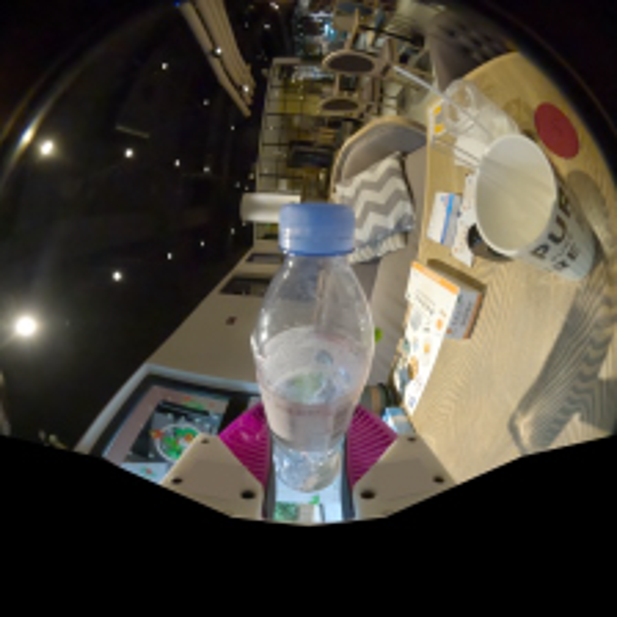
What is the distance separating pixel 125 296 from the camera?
207.9cm

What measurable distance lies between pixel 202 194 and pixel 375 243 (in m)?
3.68

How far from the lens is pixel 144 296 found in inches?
95.26

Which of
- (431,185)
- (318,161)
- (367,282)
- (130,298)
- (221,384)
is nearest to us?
(431,185)

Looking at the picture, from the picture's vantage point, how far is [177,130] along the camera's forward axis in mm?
2386

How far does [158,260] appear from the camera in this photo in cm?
267.3

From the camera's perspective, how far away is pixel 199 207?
11.711 ft

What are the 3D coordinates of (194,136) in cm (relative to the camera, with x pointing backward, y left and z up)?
(-283.8, 191.2, 282.1)

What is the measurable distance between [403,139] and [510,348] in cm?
103.0

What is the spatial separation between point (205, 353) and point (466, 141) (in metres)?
2.49

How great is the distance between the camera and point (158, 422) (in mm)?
1396

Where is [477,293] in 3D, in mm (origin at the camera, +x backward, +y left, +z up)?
(-274, -233, 19)

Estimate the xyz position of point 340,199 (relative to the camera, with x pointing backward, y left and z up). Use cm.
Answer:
(-122.5, -16.5, 59.1)

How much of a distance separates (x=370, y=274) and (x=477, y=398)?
1209 millimetres

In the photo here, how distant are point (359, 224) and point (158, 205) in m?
2.81

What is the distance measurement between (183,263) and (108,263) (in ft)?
4.89

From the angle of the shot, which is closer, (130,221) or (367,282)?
(367,282)

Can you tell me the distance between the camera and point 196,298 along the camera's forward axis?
3.43m

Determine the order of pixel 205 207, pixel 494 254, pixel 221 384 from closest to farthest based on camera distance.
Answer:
pixel 494 254 < pixel 221 384 < pixel 205 207

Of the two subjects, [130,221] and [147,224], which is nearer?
[130,221]

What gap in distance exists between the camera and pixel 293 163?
5.39 metres

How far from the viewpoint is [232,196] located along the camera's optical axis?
4.67 metres
